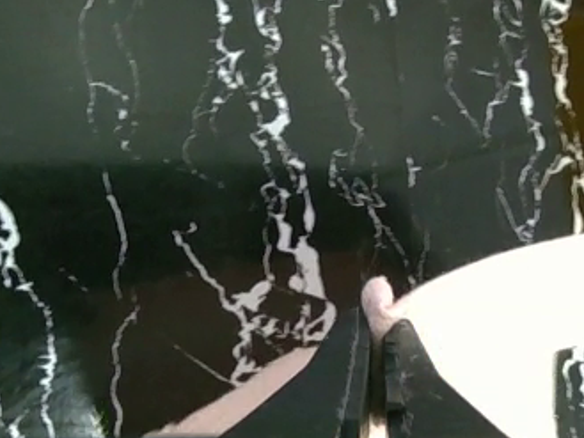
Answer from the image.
Operator: what depth is pixel 535,309 at
Robot: 0.200 m
Operator: depth of pixel 245,378
Robot: 0.328 m
Operator: Pixel 505,284 to pixel 244,282, how far?
Robot: 0.164 m
Operator: Need depth of pixel 355,22 from the camera.
Robot: 0.371 m
